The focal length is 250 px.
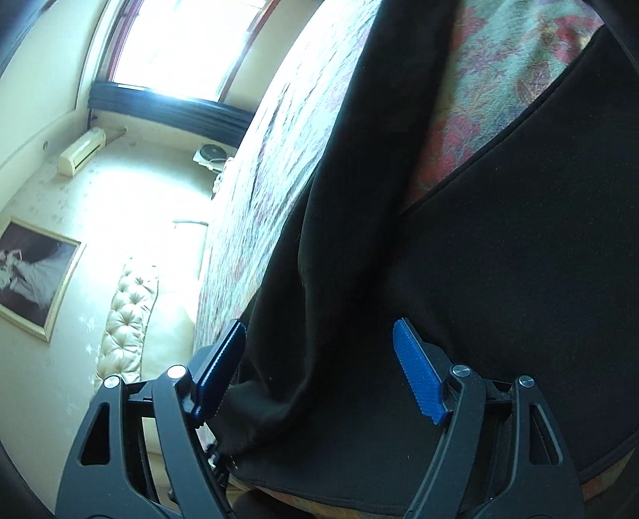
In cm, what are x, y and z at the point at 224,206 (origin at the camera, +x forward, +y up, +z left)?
(103.0, 23.8, 43.9)

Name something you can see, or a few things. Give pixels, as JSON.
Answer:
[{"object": "black pants", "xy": [499, 248]}]

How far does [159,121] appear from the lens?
2.225m

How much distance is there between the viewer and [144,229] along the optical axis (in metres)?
1.477

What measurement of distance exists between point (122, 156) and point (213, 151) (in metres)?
1.231

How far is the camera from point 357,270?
13.4cm

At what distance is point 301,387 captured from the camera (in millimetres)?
157

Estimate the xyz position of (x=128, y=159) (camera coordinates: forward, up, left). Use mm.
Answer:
(2102, 1199, 2322)

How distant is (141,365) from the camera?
0.929 meters

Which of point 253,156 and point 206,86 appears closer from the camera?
point 253,156

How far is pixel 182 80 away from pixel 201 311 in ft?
10.078

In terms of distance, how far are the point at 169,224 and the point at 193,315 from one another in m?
0.785

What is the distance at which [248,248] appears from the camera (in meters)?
0.381

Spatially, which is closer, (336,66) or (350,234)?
(350,234)

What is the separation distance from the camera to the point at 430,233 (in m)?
0.112

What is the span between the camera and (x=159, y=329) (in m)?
1.089

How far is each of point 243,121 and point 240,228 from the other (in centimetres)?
277.2
